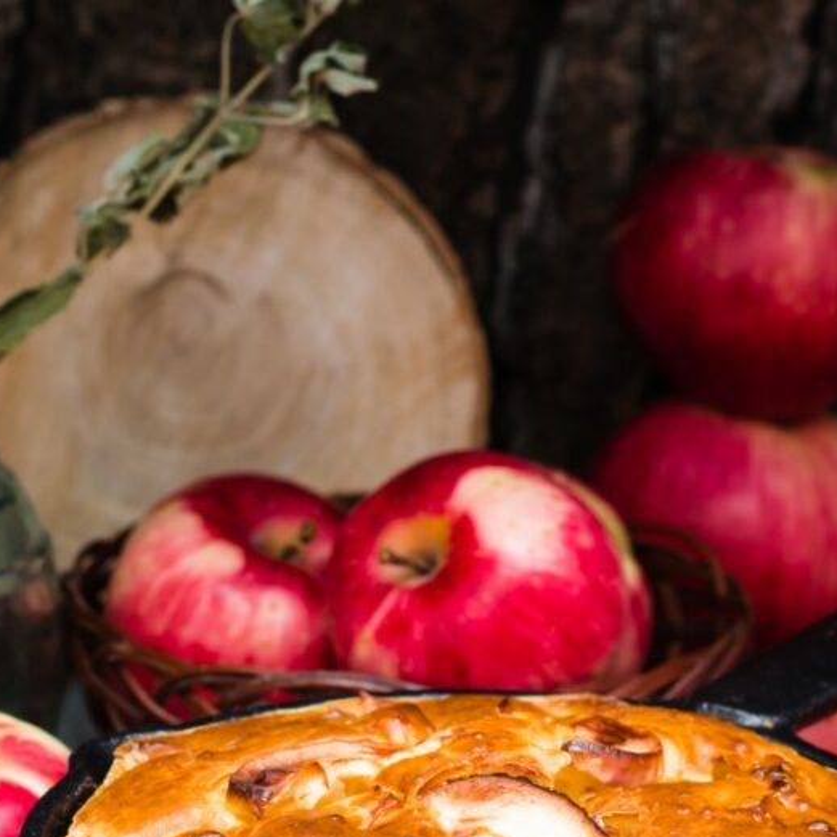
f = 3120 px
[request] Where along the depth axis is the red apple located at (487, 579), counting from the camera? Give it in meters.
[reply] 0.797
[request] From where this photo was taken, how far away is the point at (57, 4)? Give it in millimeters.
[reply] 970
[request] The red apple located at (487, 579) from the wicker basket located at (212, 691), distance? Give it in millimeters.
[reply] 82
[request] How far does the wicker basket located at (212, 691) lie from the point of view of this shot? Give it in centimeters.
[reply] 82.7
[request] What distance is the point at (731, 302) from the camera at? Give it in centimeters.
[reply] 91.4
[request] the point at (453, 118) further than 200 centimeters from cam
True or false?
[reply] false
